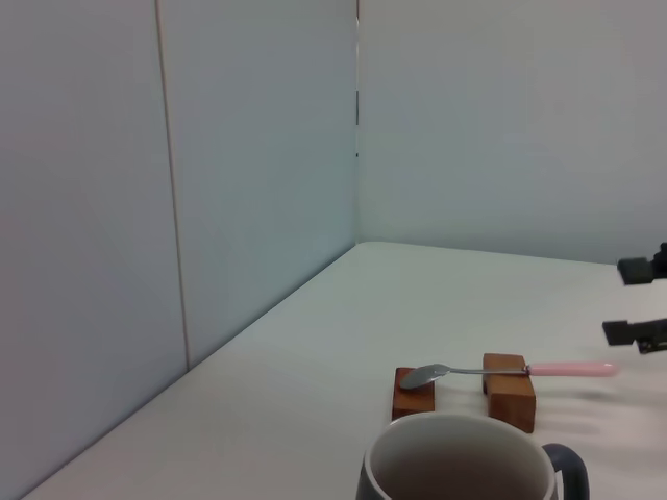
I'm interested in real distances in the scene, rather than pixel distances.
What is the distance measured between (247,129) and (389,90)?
28.2 centimetres

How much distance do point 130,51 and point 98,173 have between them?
8.5 centimetres

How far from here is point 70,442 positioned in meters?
0.41

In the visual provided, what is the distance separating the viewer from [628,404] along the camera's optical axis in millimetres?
463

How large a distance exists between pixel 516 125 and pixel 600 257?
191 millimetres

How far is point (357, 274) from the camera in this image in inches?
29.09

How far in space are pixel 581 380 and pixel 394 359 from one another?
14.6cm

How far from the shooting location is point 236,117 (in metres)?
0.55

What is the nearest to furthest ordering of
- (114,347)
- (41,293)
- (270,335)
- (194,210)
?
(41,293) < (114,347) < (194,210) < (270,335)

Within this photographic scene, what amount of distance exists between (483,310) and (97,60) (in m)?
0.42

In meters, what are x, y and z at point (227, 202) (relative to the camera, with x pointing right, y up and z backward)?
(-0.086, 0.044, -0.551)

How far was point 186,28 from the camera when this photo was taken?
473 mm

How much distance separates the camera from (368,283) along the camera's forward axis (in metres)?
0.71

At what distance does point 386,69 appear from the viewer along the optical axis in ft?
2.57

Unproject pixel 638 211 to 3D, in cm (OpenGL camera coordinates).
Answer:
(36.3, 4.7, -74.6)

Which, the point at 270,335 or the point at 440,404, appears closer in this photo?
the point at 440,404

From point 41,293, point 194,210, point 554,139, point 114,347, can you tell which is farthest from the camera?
point 554,139

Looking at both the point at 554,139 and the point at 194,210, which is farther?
the point at 554,139

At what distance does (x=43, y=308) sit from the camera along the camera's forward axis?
1.249ft

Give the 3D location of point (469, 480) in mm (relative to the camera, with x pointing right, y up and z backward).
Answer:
(59, -94, -264)

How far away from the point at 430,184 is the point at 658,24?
300mm

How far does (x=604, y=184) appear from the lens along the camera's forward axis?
2.450ft
